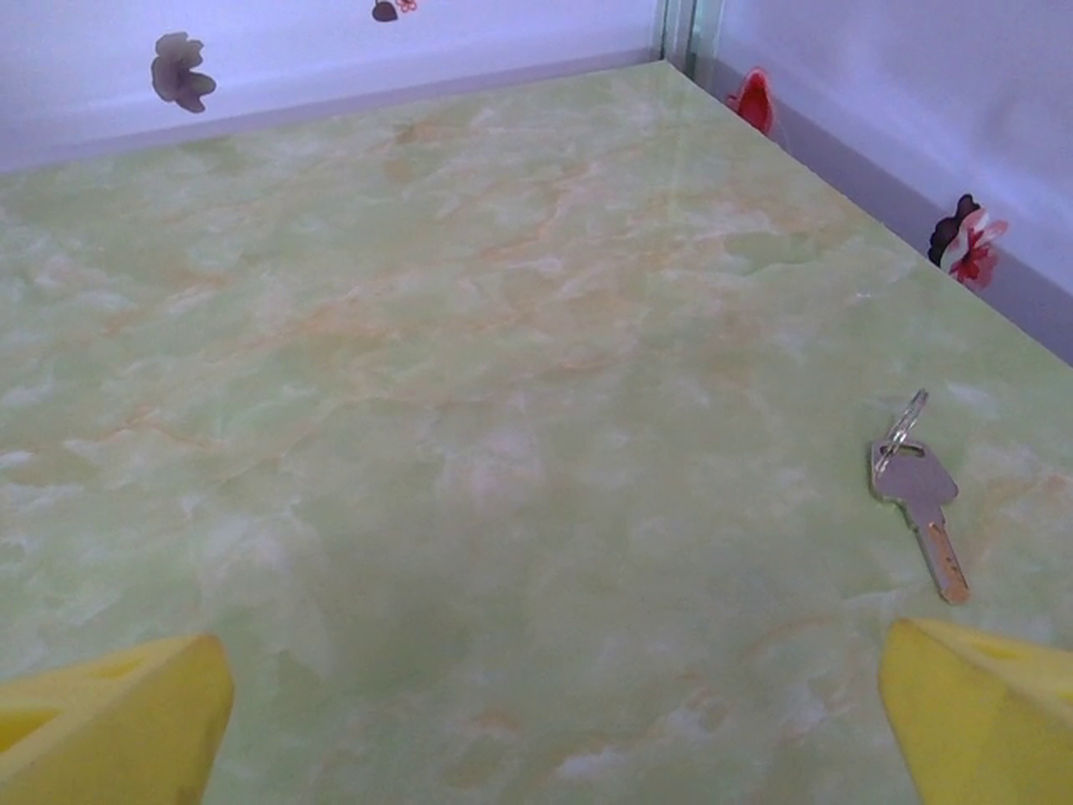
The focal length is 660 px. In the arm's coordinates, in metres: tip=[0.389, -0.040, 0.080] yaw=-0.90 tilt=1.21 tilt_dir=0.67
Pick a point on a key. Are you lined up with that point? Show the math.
Key: at (921, 490)
Going straight down, the gripper lands at: (561, 792)
Offset right in the picture ≈ 0.110 m
Offset up in the picture ≈ 0.077 m
Picture right, in the arm's axes = (cos(yaw), sin(yaw)) = (cos(-0.90), sin(-0.90)) = (0.622, -0.783)
Picture up, in the arm's axes = (-sin(yaw), cos(yaw)) = (0.783, 0.622)
Move = offset right × picture right + offset up × picture up = 0.110 × (0.622, -0.783) + 0.077 × (0.783, 0.622) = (0.129, -0.038) m
Goal = tip + move = (0.389, -0.040) + (0.129, -0.038) = (0.518, -0.078) m
Length of the move = √(0.129² + (-0.038)²) = 0.134 m
Lined up (within 0.02 m)? 0.134 ≥ 0.02, so no
